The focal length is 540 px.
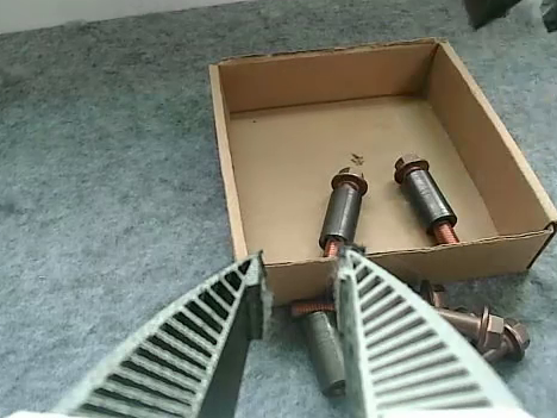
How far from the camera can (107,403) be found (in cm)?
8.5

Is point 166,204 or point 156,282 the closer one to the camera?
point 156,282

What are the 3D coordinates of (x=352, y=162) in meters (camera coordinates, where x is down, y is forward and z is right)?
(-0.029, 0.331, 0.046)

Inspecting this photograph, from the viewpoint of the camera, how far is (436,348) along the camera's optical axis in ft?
0.330

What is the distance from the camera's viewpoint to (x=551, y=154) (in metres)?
0.336

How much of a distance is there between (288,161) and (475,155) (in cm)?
11.0

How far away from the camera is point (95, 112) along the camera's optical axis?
36.8 centimetres

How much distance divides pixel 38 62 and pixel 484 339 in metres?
0.365

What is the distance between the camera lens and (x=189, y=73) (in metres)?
0.398

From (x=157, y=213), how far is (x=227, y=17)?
0.726 ft

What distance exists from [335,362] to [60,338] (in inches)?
5.07

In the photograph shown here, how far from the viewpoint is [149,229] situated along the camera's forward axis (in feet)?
0.981

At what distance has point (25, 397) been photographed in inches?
9.36

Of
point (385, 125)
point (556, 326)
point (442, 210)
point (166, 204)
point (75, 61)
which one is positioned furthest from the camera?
point (75, 61)

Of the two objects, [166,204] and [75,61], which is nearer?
[166,204]

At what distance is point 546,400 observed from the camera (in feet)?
0.767

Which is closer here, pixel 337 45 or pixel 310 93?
pixel 310 93

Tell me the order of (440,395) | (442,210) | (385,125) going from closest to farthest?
1. (440,395)
2. (442,210)
3. (385,125)

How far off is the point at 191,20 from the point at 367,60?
17.7 cm

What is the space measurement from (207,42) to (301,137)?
13.9 centimetres

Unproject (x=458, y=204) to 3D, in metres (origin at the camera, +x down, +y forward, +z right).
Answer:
(-0.003, 0.307, 0.103)

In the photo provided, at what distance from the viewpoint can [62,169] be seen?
1.087 feet

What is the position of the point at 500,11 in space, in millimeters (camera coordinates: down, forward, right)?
(-55, 149, 62)
